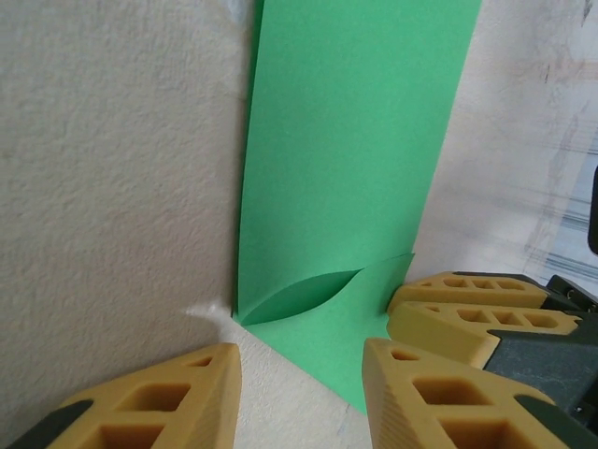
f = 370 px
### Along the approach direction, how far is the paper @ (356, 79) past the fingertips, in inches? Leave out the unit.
1.5

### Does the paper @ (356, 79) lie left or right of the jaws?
right

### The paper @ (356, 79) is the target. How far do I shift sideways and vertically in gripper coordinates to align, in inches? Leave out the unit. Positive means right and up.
0.6, 2.5

